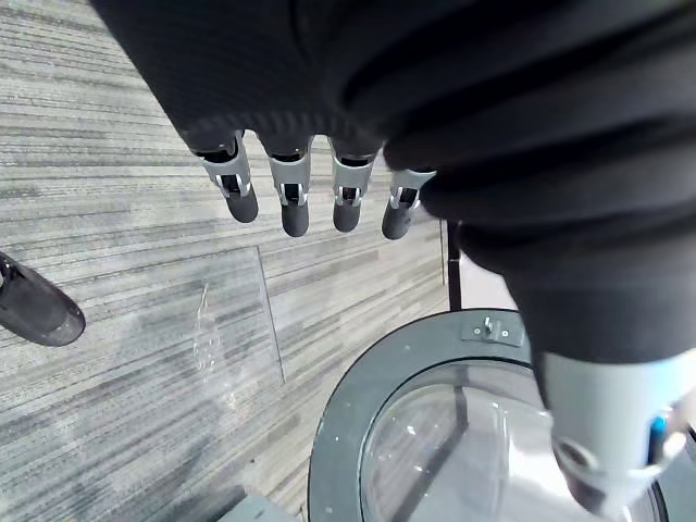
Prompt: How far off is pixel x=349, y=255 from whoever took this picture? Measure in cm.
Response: Around 84.6 cm.

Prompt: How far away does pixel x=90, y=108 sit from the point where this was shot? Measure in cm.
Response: Around 43.4 cm.

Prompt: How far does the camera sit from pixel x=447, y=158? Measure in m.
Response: Around 0.062 m.

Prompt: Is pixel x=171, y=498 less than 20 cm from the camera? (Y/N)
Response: N.

